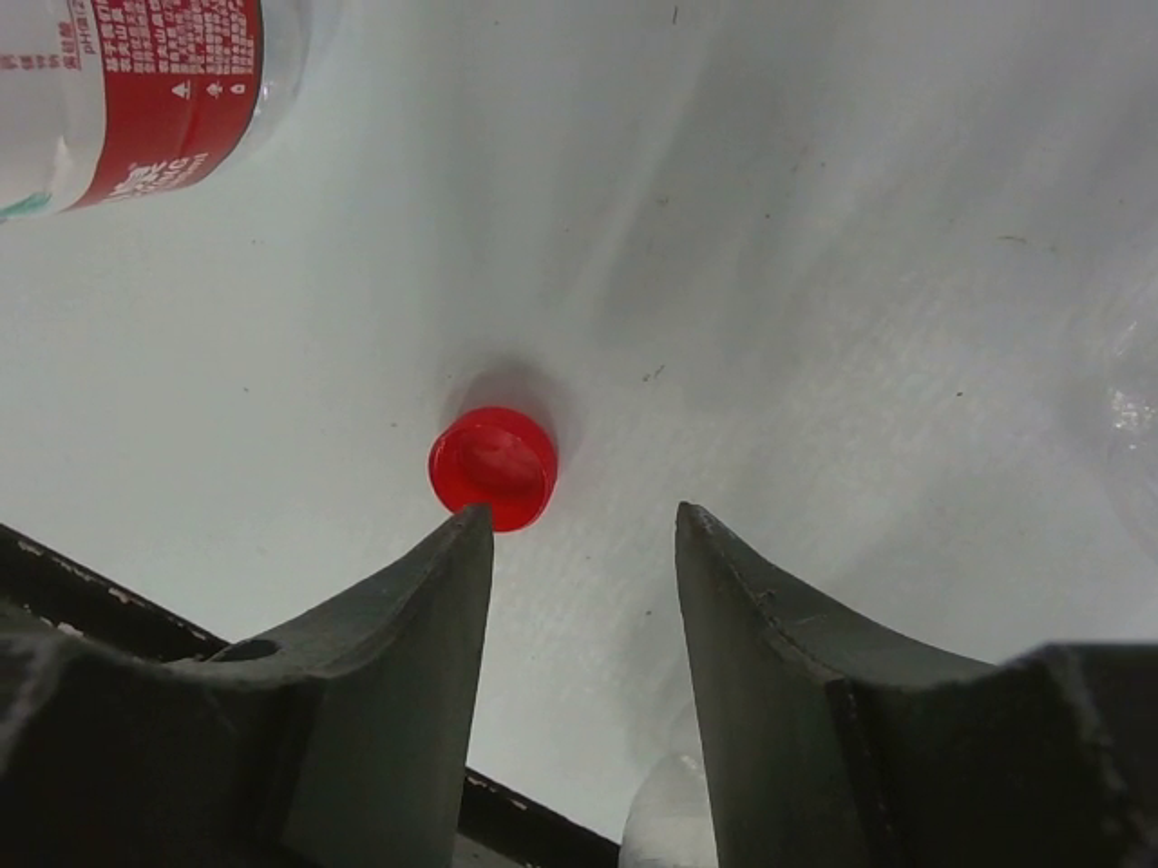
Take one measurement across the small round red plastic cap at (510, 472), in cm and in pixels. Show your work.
Physical size ≈ 3.3 cm
Edge pixels: (436, 440), (552, 491)
Size in pixels = sqrt((552 - 436)^2 + (491 - 440)^2) = 127 px
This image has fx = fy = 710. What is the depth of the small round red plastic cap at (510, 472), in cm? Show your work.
Distance = focal length * physical size / size in pixels = 710 * 3.3 / 127 = 18.4 cm
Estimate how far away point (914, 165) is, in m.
0.141
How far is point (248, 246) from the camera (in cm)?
17.8
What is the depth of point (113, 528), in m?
0.234
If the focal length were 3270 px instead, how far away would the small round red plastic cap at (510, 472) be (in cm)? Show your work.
Distance = focal length * physical size / size in pixels = 3270 * 3.3 / 127 = 85.0 cm
